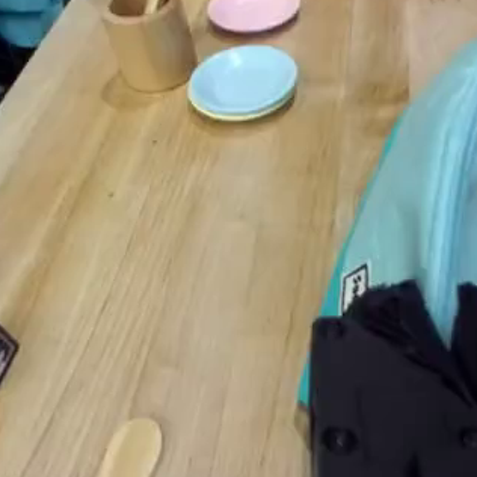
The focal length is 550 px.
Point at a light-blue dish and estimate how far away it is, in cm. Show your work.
Position in the image: (243, 77)
Endpoints: (190, 80), (295, 80)
Apparent size = 295 - 190 = 105 px
Physical size ≈ 7.7 cm
Depth = focal length × physical size / apparent size = 550 × 7.7 / 105 = 40.3 cm
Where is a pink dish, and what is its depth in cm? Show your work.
Position in the image: (257, 2)
Endpoints: (209, 6), (299, 6)
Apparent size = 299 - 209 = 90 px
Physical size ≈ 7.8 cm
Depth = focal length × physical size / apparent size = 550 × 7.8 / 90 = 47.7 cm
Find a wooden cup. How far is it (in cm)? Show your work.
Position in the image: (150, 38)
Endpoints: (114, 48), (188, 27)
Apparent size = √((188 - 114)² + (48 - 27)²) = 77 px
Physical size ≈ 5.6 cm
Depth = focal length × physical size / apparent size = 550 × 5.6 / 77 = 40.0 cm
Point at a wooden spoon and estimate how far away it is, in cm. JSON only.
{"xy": [133, 450], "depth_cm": 25.0}
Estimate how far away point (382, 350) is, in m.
0.150
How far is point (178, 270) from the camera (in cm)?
31.5
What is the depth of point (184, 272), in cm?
31.4
